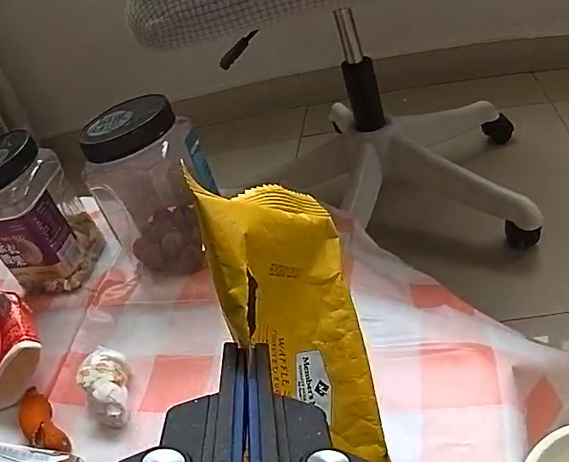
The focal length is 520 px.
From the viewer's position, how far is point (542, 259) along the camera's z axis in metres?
0.737

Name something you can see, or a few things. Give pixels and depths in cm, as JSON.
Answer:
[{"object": "yellow foil snack wrapper", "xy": [292, 306], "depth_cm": 13.5}]

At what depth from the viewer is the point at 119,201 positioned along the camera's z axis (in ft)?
1.547

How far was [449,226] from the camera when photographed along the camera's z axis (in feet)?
2.778

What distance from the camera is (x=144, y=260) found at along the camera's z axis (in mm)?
528

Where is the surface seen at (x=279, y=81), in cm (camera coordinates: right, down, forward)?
(-1.0, -38.8, 132.4)

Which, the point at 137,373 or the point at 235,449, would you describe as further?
the point at 137,373

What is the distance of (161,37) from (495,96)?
36.03 inches

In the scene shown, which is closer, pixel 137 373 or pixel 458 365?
pixel 458 365

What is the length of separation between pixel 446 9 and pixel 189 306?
1.025m

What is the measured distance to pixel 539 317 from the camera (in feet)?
2.164

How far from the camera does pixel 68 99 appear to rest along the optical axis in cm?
141.2

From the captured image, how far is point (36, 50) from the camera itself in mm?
1311

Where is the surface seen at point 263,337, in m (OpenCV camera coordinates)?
(-0.005, 0.027, 0.129)

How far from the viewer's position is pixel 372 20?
3.924ft

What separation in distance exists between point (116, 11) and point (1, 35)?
0.379 metres

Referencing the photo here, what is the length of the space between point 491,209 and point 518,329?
18.5cm

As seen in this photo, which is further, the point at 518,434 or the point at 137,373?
the point at 137,373
